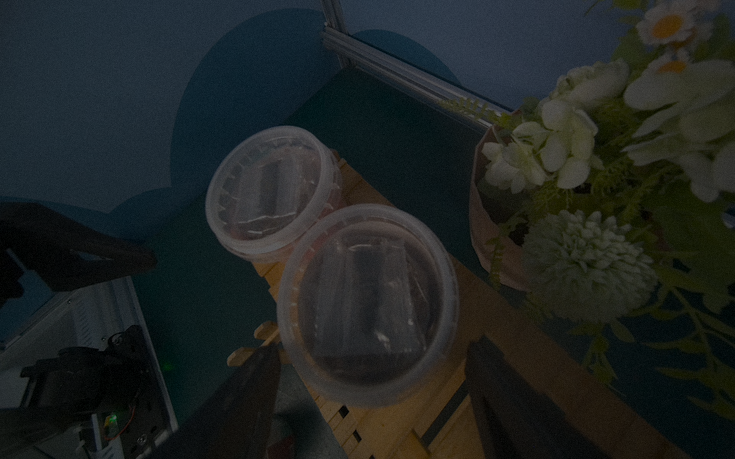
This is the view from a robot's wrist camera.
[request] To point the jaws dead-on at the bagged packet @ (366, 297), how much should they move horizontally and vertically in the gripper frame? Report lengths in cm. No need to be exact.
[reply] 0 centimeters left, then 2 centimeters up.
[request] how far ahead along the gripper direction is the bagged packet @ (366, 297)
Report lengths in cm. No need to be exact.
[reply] ~1 centimeter.
